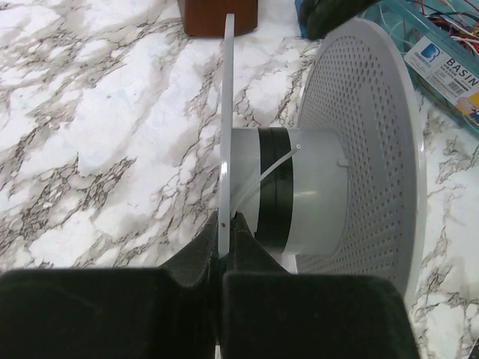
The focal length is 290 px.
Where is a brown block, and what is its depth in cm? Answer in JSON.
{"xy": [203, 16], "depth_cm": 33.7}
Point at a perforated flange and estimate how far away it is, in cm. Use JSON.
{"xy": [358, 96], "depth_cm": 14.0}
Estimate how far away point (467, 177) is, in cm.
34.6
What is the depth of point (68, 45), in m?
0.337
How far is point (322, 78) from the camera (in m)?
0.187
